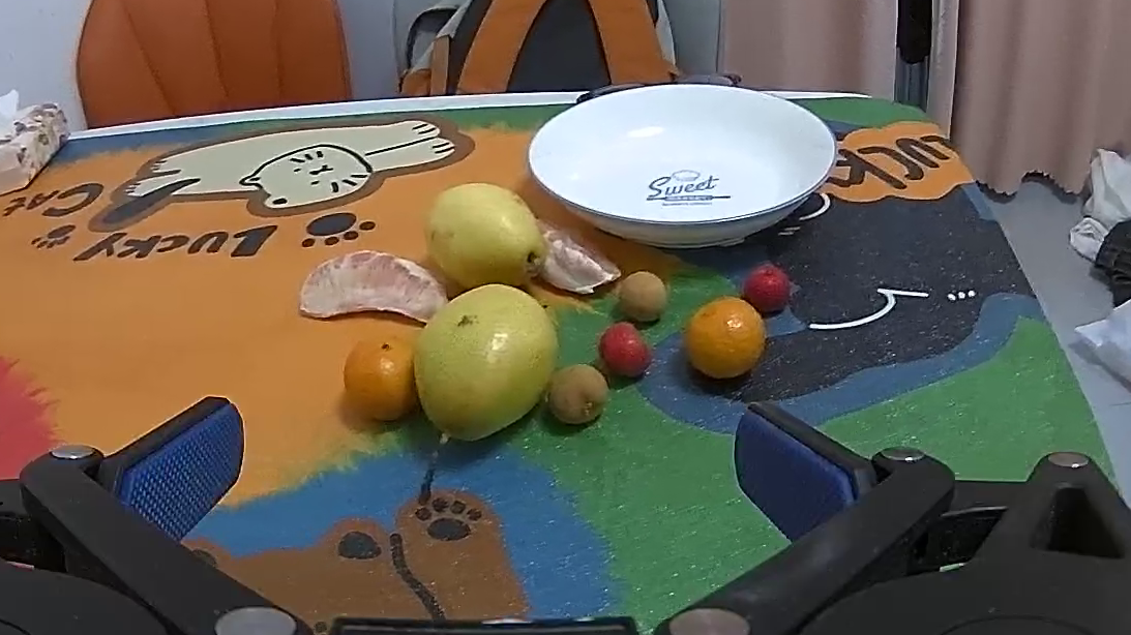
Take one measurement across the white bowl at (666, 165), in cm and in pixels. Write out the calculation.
Physical span ≈ 19.8 cm
Opposite edges: (530, 165), (832, 165)
Apparent span = 832 − 530 = 302 px
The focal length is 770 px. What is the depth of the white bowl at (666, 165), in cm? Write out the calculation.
Depth = focal length × physical span / apparent span = 770 × 19.8 / 302 = 50.5 cm
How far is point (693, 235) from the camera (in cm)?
42.3
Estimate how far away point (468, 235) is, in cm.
42.1
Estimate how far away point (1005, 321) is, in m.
0.35
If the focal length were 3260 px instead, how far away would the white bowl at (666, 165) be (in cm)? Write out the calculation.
Depth = focal length × physical span / apparent span = 3260 × 19.8 / 302 = 213.7 cm
